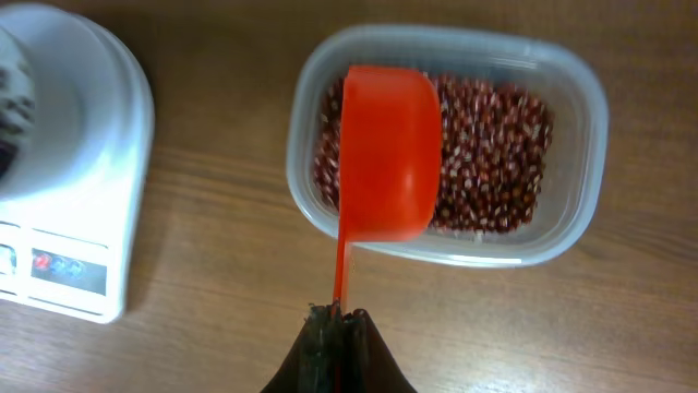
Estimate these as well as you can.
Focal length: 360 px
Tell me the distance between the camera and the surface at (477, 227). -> 21.4 centimeters
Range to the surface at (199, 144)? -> 27.6 centimeters
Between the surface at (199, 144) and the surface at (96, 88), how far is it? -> 7.5 centimeters
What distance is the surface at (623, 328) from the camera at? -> 24.1 centimeters
